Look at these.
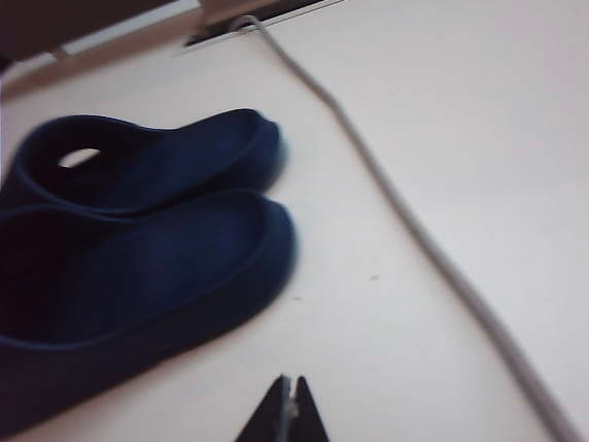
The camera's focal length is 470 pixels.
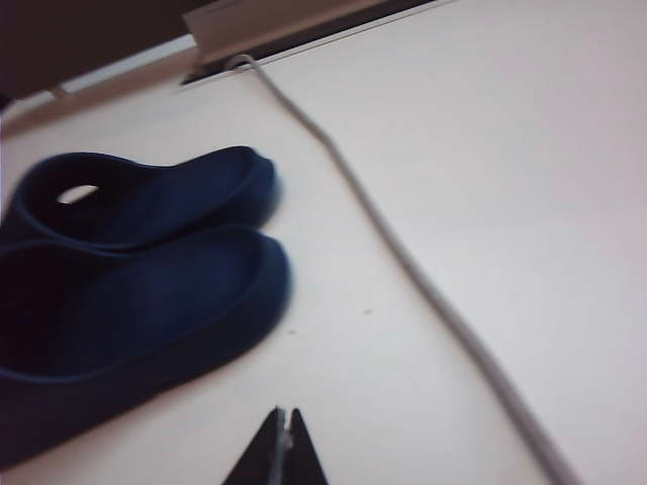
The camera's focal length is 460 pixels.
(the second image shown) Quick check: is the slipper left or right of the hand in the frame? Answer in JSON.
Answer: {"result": "left"}
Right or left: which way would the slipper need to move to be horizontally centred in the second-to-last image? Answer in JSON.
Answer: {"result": "right"}
